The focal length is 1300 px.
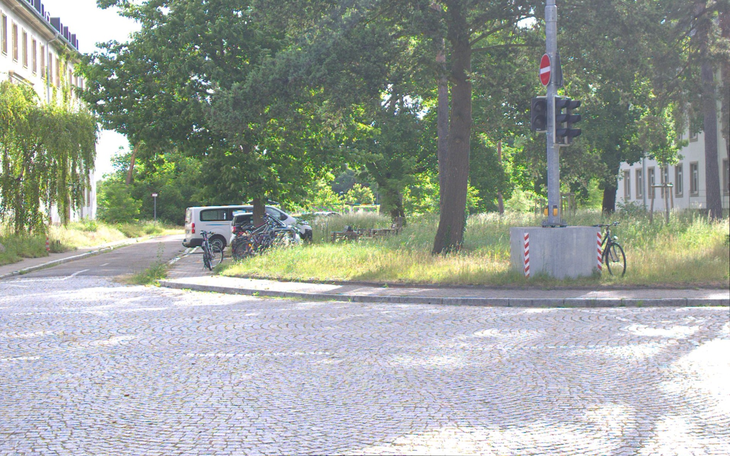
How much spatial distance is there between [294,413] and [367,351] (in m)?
4.21

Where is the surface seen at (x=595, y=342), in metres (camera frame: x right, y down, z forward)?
(2.62, 1.32, 14.62)

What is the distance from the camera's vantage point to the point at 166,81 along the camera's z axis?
46.1 meters

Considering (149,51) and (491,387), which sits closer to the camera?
(491,387)

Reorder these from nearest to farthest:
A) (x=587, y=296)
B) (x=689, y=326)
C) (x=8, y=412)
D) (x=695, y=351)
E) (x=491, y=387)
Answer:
1. (x=8, y=412)
2. (x=491, y=387)
3. (x=695, y=351)
4. (x=689, y=326)
5. (x=587, y=296)

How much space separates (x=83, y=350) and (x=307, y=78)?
13153mm

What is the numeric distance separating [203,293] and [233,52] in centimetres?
2109

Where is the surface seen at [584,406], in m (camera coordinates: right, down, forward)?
(1.74, 1.42, 10.21)

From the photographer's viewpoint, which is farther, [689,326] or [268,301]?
[268,301]

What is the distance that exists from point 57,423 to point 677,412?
180 inches

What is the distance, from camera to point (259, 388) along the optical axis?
11.4 metres

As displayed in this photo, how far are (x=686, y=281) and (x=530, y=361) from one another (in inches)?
420

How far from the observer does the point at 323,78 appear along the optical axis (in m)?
26.3

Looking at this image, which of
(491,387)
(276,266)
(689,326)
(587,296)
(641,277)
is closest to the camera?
(491,387)

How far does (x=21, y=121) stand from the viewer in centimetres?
5238

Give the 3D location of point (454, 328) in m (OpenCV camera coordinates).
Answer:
(1.15, 1.30, 16.25)

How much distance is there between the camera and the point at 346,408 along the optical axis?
10008 mm

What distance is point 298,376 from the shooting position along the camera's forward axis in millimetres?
12104

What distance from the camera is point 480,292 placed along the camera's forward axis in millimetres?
23182

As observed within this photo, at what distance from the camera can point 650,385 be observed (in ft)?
37.0

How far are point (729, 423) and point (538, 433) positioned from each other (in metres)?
1.40

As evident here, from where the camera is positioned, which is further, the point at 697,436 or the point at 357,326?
the point at 357,326

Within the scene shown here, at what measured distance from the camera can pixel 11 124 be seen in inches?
2045
